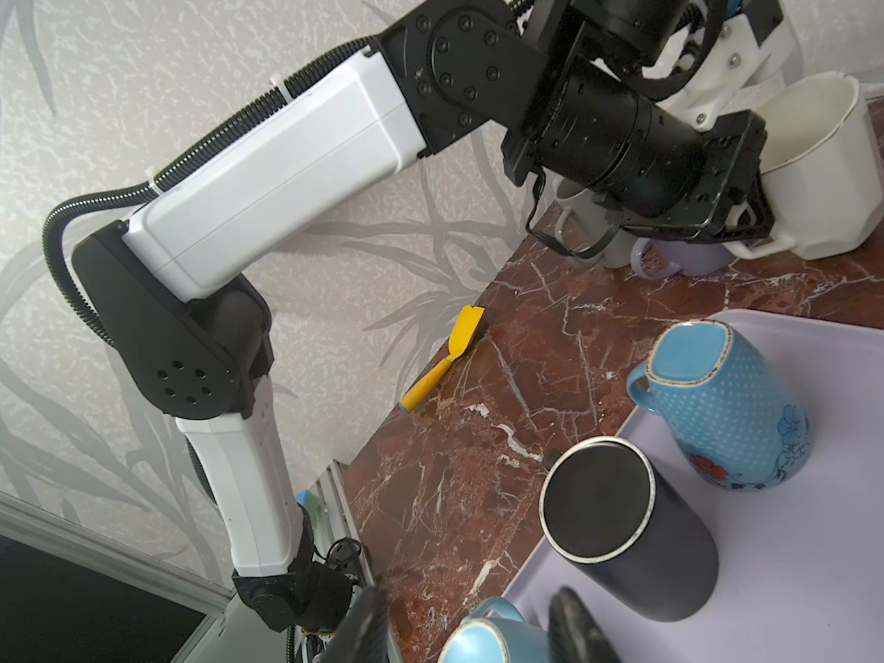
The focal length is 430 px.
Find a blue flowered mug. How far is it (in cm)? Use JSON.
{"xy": [726, 405], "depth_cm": 26.0}
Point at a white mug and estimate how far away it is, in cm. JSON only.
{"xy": [824, 175], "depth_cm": 29.6}
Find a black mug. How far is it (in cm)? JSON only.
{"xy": [619, 524], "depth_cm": 25.0}
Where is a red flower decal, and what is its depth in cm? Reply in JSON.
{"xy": [709, 469], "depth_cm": 30.3}
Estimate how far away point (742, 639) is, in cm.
25.9
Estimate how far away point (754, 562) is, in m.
0.276
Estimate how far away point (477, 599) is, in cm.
41.1
